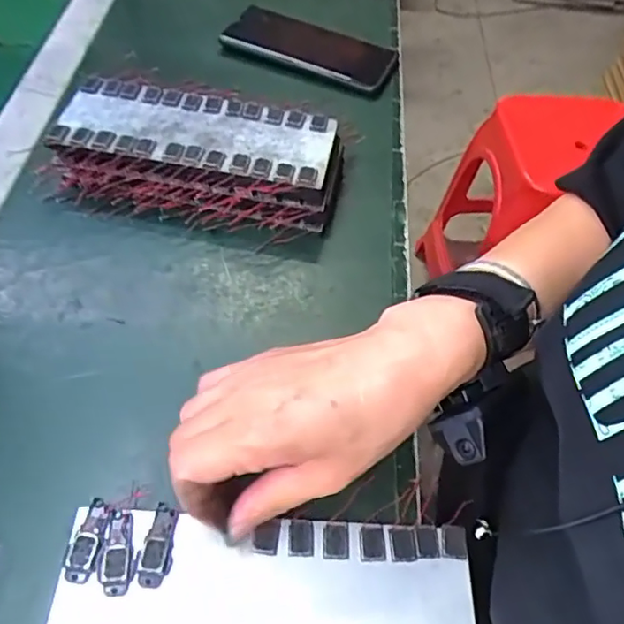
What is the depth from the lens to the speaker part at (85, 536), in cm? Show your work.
Opposite edges: (101, 498), (72, 583)
Actual span across the line of sight ~ 4.4 cm
Apparent span = sqrt((101 - 72)**2 + (583 - 498)**2) = 90 px
Focal length ~ 590 px
Distance = focal length * actual span / apparent span = 590 * 4.4 / 90 = 28.8 cm
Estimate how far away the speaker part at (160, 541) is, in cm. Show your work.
Opposite edges: (172, 508), (146, 588)
Actual span across the line of sight ~ 4.2 cm
Apparent span = sqrt((172 - 146)**2 + (588 - 508)**2) = 84 px
Distance = focal length * actual span / apparent span = 590 * 4.2 / 84 = 29.5 cm
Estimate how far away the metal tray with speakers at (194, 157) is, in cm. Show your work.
Opposite edges: (50, 128), (340, 183)
Actual span across the line of sight ~ 22.7 cm
Apparent span = sqrt((340 - 50)**2 + (183 - 128)**2) = 295 px
Distance = focal length * actual span / apparent span = 590 * 22.7 / 295 = 45.4 cm
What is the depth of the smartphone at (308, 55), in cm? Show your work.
Opposite edges: (231, 23), (389, 76)
Actual span across the line of sight ~ 16.5 cm
Apparent span = sqrt((389 - 231)**2 + (76 - 23)**2) = 167 px
Distance = focal length * actual span / apparent span = 590 * 16.5 / 167 = 58.3 cm
